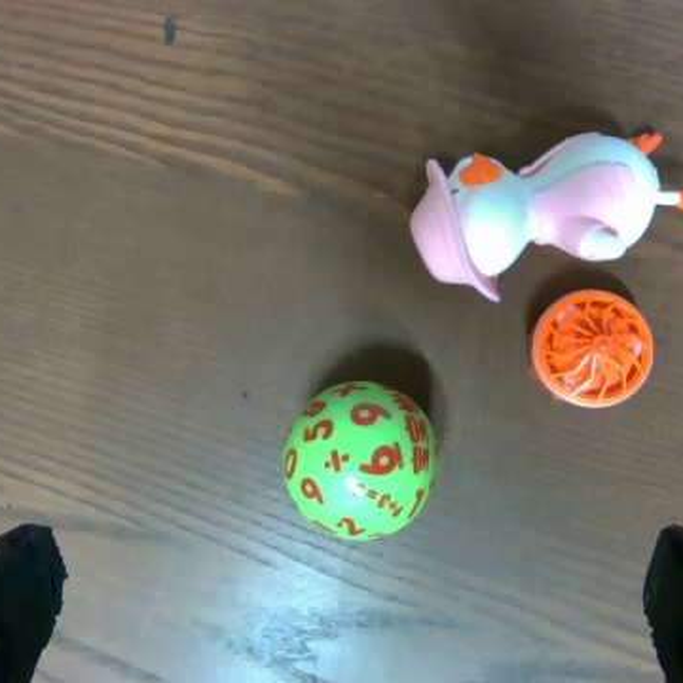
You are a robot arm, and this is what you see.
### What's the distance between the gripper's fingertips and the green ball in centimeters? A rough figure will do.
roughly 14 centimeters

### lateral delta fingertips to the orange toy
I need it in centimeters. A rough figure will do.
right by 11 centimeters

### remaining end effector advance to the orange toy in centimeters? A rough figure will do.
roughly 17 centimeters

